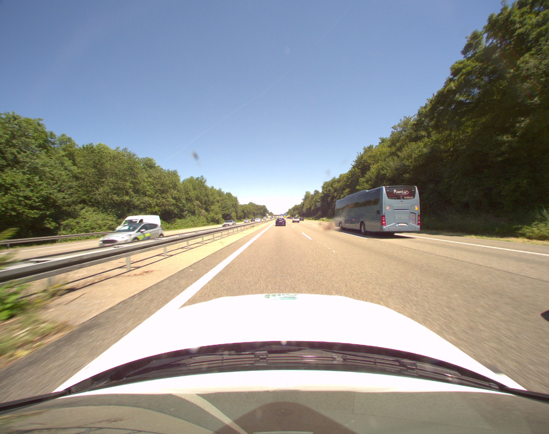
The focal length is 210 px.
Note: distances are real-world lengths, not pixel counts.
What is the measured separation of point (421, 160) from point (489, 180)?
6954mm

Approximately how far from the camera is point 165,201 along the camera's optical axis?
50.7m

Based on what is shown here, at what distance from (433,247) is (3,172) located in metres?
39.1

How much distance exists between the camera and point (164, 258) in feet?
25.3

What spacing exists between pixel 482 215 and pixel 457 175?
431 cm

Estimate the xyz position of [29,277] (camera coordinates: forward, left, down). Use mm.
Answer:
(3465, 4202, 1027)

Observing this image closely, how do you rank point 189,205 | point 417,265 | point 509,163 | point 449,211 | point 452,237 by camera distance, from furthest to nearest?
point 189,205 → point 449,211 → point 509,163 → point 452,237 → point 417,265

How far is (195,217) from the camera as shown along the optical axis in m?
64.6

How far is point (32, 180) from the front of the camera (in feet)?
74.0

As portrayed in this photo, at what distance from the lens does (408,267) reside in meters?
5.88

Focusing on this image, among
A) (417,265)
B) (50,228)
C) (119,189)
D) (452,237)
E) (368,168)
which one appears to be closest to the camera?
(417,265)

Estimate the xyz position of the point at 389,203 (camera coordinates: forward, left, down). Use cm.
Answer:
(1248, -674, -74)

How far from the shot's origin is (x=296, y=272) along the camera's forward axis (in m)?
5.55

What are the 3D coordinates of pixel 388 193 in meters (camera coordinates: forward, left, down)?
(12.66, -6.80, -1.35)

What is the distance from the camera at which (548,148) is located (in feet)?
45.1

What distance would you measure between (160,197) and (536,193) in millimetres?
60502

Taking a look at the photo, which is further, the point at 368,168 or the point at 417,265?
the point at 368,168

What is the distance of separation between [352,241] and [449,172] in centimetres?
1714

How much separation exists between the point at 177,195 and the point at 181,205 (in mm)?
6284

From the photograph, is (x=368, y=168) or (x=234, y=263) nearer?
(x=234, y=263)

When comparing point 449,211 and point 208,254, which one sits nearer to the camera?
point 208,254

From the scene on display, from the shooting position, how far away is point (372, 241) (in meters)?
11.9

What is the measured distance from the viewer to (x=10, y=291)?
10.6 feet
